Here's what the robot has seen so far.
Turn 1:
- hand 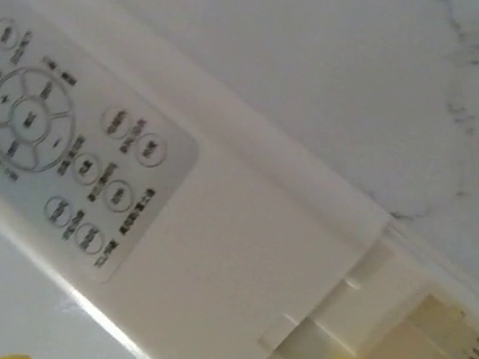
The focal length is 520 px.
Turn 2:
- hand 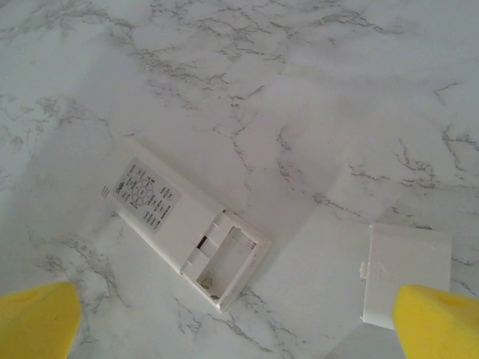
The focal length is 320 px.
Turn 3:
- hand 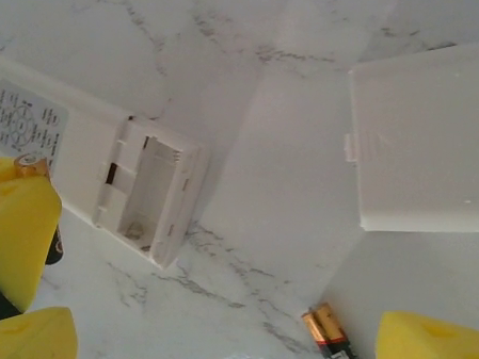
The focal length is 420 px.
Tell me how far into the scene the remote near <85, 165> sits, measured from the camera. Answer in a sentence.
The range from the camera to the remote near <85, 165> is 19 cm.

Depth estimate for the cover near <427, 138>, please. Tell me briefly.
The cover near <427, 138> is at a depth of 13 cm.

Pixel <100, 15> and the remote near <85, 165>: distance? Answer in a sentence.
The segment joining pixel <100, 15> and the remote near <85, 165> has a length of 8 cm.

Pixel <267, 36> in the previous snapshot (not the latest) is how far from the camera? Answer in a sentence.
The distance between the lens and pixel <267, 36> in the previous snapshot (not the latest) is 26 cm.

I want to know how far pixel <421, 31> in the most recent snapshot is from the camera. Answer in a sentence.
The z-distance from the camera to pixel <421, 31> in the most recent snapshot is 13 cm.

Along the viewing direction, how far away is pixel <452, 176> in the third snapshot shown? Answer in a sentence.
Seen from the camera, pixel <452, 176> in the third snapshot shown lies at a depth of 12 cm.

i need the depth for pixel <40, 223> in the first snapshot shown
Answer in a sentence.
From the lens, pixel <40, 223> in the first snapshot shown is about 10 cm away.

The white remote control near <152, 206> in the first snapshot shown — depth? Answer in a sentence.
From the lens, the white remote control near <152, 206> in the first snapshot shown is about 10 cm away.

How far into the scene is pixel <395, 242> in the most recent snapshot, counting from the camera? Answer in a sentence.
The distance from the camera to pixel <395, 242> in the most recent snapshot is 14 cm.

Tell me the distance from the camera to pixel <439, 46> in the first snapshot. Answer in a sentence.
Along the camera's viewing axis, pixel <439, 46> in the first snapshot is 10 cm out.

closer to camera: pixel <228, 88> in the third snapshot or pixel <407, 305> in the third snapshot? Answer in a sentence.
Between pixel <228, 88> in the third snapshot and pixel <407, 305> in the third snapshot, the one that comes first in depth is pixel <407, 305> in the third snapshot.

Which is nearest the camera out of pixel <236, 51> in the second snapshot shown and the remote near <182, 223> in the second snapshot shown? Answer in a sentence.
Between pixel <236, 51> in the second snapshot shown and the remote near <182, 223> in the second snapshot shown, the one more in the foreground is the remote near <182, 223> in the second snapshot shown.

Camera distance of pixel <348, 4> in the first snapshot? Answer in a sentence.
Pixel <348, 4> in the first snapshot lies at roughly 10 cm from the camera.

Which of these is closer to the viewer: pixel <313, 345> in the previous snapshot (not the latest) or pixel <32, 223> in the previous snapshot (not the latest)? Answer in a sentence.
Looking at pixel <313, 345> in the previous snapshot (not the latest) and pixel <32, 223> in the previous snapshot (not the latest), what sits nearer the lens is pixel <313, 345> in the previous snapshot (not the latest).

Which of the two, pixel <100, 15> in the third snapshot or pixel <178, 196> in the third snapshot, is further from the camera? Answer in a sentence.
Between pixel <178, 196> in the third snapshot and pixel <100, 15> in the third snapshot, the one that lies farther from the camera is pixel <100, 15> in the third snapshot.

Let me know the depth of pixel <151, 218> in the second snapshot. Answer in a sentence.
Relative to the camera, pixel <151, 218> in the second snapshot sits at a depth of 24 cm.

